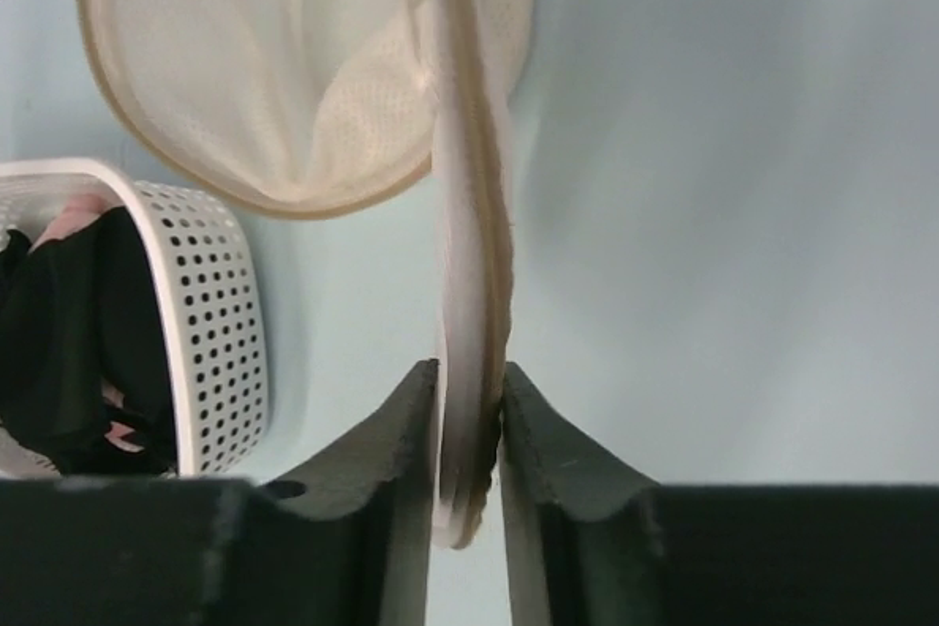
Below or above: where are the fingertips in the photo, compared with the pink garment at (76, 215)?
below

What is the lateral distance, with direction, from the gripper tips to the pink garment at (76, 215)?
0.27 meters to the left

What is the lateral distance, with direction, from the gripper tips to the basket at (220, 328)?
0.15 meters to the left

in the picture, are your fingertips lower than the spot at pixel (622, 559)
nope

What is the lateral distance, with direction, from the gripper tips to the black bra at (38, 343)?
0.29 meters to the left

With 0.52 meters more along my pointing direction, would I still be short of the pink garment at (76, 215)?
nope

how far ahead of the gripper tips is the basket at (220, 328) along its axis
0.14 meters

